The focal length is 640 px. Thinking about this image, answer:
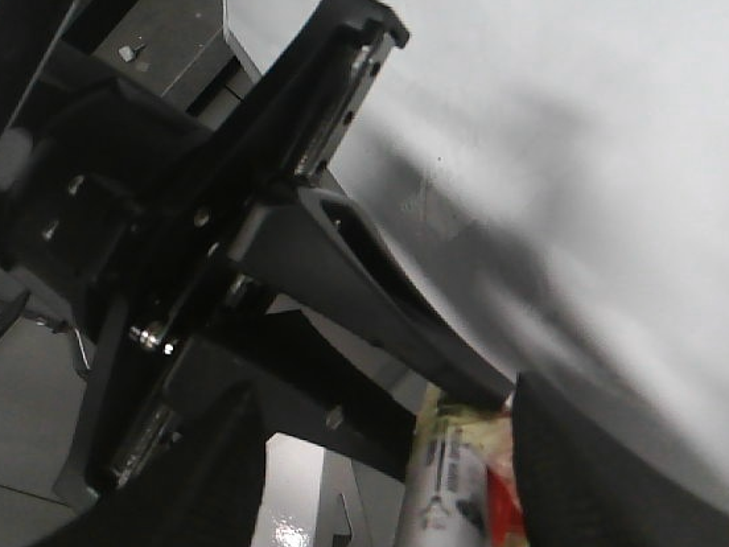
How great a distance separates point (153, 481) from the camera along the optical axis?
8.3 centimetres

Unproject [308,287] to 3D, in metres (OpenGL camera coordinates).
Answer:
(-0.014, -0.003, -0.158)

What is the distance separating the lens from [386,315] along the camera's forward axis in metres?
0.155

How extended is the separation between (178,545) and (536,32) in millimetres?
236

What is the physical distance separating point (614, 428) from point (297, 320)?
12.0 cm

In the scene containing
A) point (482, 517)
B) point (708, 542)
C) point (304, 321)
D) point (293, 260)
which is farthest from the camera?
point (304, 321)

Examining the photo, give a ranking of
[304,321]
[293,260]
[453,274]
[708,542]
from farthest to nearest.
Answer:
[453,274], [304,321], [293,260], [708,542]

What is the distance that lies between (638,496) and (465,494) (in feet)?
0.125

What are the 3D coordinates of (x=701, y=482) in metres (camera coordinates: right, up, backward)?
(0.101, -0.062, -0.193)

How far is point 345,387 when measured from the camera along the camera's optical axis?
17.5 centimetres

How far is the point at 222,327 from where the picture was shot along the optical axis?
0.180 m

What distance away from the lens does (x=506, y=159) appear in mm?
277

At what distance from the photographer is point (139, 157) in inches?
6.83

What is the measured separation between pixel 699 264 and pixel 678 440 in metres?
0.056

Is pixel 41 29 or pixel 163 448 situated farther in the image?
pixel 163 448

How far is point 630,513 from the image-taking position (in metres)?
0.073

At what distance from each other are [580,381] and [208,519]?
18.8 cm

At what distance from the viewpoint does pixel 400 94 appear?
37.6 cm

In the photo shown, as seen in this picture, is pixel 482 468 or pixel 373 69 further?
pixel 373 69

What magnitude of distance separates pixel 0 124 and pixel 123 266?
0.047 meters

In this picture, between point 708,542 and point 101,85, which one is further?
point 101,85

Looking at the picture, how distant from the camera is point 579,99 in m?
0.230

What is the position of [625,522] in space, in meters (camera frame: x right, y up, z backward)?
(0.029, -0.027, -0.071)
